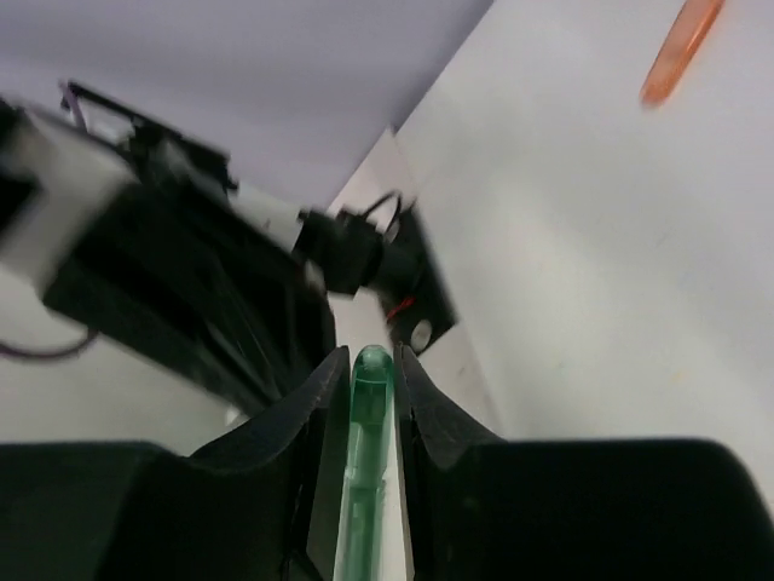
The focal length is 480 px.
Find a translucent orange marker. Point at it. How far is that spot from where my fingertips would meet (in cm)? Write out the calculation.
Where the fingertips would meet: at (372, 355), depth ≈ 14.9 cm
Translucent orange marker: at (692, 24), depth ≈ 35.1 cm
Ahead = object depth − fingertip depth = 35.1 − 14.9 = 20.2 cm
Right of the fingertips ≈ 23.0 cm
Down from the fingertips ≈ -21.9 cm
Total distance = √(ahead² + right² + down²) = √(20.2² + 23.0² + (-21.9)²) = 37.6 cm
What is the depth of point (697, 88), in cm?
34.4
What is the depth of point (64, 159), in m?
0.169
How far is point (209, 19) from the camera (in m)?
0.587
